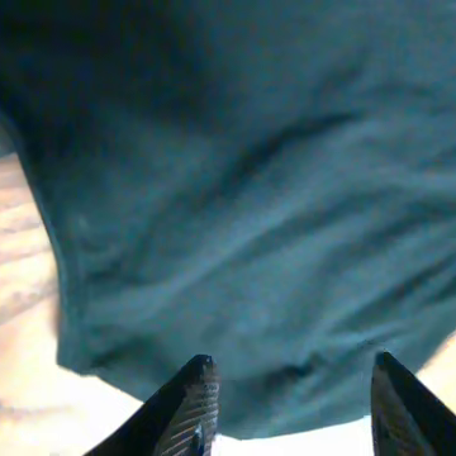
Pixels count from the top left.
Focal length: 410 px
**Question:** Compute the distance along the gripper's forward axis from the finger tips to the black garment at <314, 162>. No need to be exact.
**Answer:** 4 in

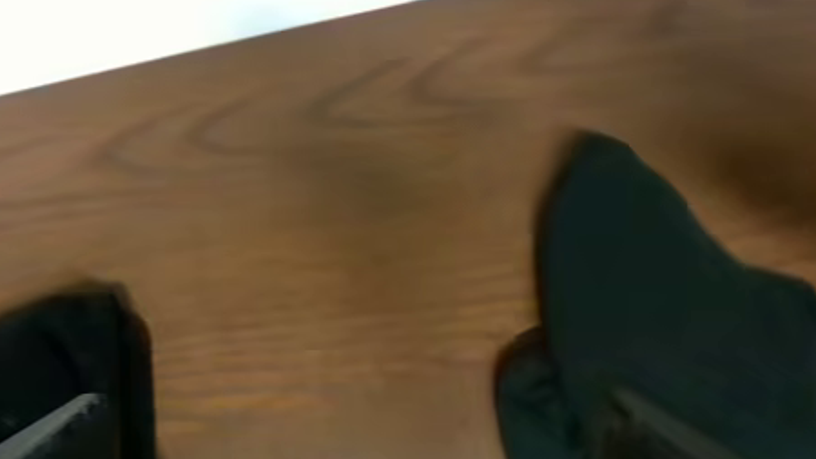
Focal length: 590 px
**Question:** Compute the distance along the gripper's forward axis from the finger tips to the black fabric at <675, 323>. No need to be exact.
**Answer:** 11 in

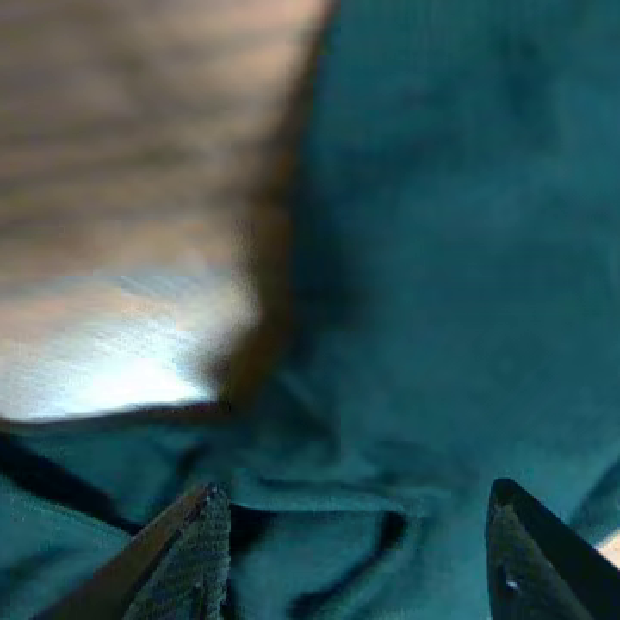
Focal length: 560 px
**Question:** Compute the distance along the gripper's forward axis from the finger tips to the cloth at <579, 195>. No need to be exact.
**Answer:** 5 in

